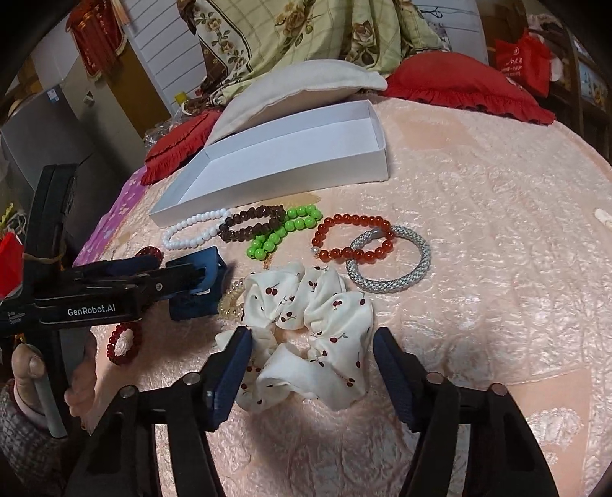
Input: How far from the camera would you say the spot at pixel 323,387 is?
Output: Looks like 3.8 inches.
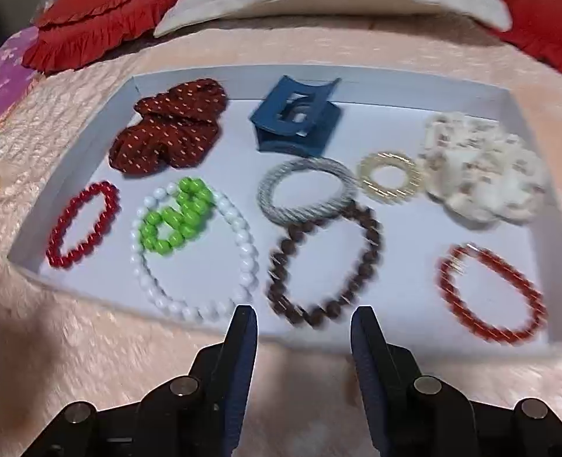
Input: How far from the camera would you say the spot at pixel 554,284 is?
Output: Looks like 6.1 inches.
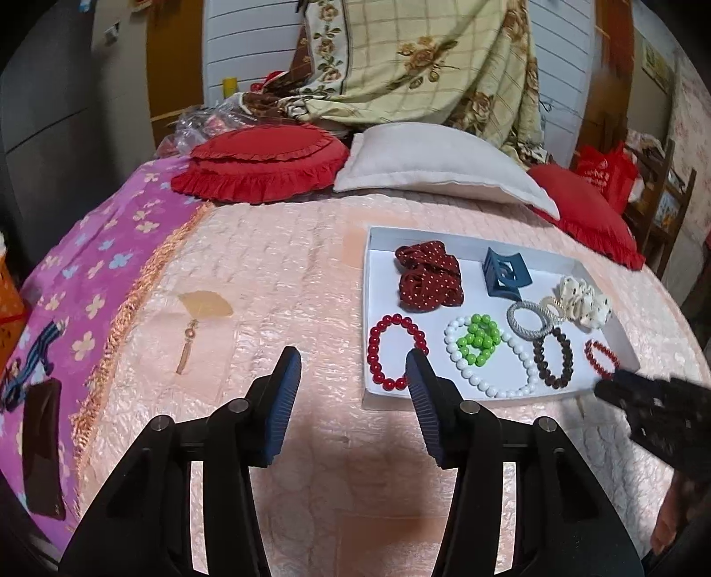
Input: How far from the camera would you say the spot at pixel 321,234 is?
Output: Looks like 13.8 inches.
